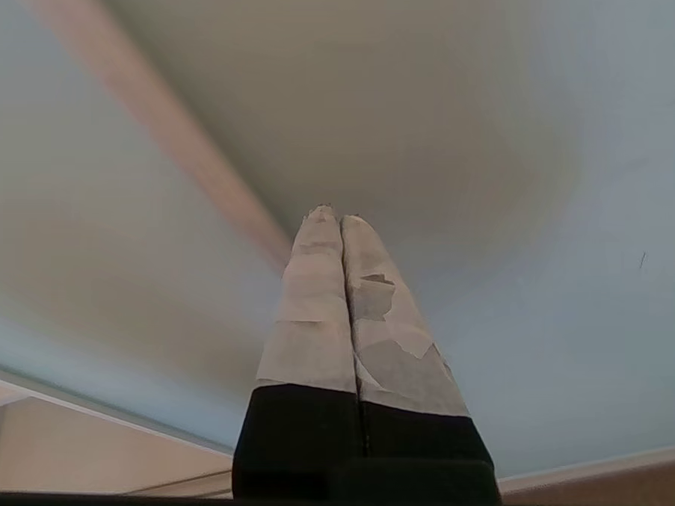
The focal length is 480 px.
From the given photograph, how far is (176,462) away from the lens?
83.0 cm

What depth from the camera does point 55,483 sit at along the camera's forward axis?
0.868 meters

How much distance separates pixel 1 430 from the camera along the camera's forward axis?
3.162 ft

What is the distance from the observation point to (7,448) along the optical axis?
938 mm

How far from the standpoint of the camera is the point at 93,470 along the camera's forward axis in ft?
2.827

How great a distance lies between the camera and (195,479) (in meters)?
0.805

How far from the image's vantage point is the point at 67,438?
0.913m
